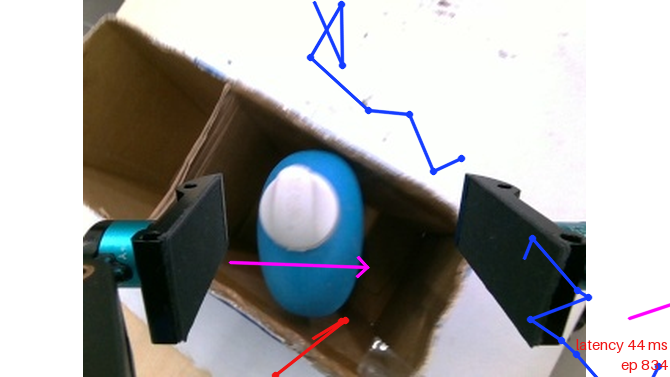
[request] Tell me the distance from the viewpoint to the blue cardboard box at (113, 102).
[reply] 9.3 inches
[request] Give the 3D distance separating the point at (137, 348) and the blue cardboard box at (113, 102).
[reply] 9.5 inches
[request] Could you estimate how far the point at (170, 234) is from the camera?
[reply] 2.7 inches
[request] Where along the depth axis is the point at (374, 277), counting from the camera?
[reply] 12.4 inches
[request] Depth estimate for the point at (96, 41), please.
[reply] 8.1 inches
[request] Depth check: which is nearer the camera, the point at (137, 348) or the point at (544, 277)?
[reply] The point at (544, 277)
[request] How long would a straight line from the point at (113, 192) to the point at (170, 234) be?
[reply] 7.5 inches
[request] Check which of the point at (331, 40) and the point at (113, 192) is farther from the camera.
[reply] The point at (331, 40)
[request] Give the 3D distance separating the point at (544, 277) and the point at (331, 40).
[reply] 13.5 inches
